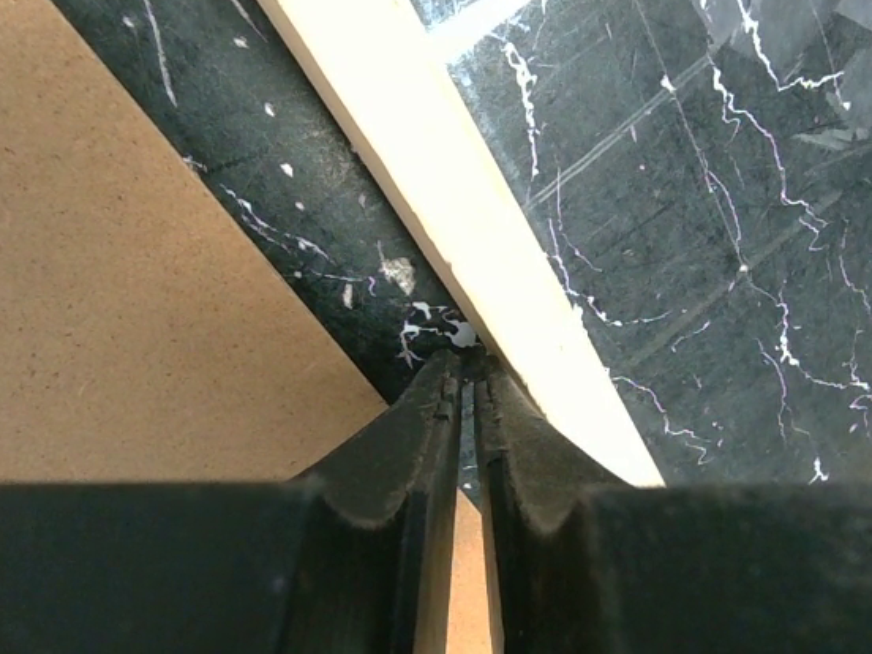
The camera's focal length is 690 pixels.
Is the gripper's aim off the pane at (814, 109) by no more than 50 mm?
Answer: No
Is the brown backing board at (70, 335) right of the gripper or left of it?
Answer: Left
Measured only along the gripper's pointing direction, how far away from the fingertips is the pane at (814, 109)?
Answer: Approx. 58 mm
